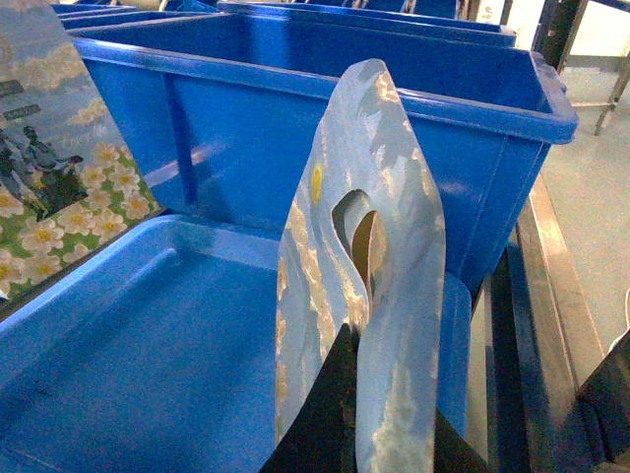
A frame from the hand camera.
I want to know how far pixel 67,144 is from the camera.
Approx. 10.1 inches.
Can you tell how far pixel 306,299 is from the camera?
Approx. 5.1 inches.
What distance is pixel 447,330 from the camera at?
Approx. 12.0 inches.
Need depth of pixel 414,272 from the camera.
Approx. 2.6 inches.
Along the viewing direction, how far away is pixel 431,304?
Approx. 2.6 inches.
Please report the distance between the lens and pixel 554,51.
Approx. 26.5 inches.
